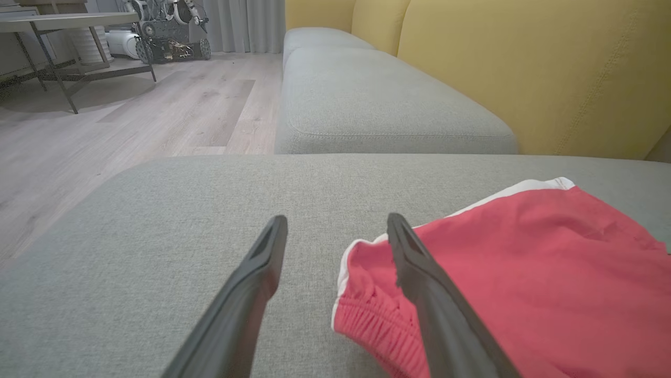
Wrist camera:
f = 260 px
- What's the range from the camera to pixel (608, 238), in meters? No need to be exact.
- 0.21 m
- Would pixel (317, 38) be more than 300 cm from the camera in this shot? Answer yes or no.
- no
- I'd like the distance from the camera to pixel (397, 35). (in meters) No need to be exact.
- 1.39 m
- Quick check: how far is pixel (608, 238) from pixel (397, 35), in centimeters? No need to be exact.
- 152 cm
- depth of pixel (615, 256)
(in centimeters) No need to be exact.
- 18 cm
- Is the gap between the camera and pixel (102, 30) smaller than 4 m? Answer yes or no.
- yes
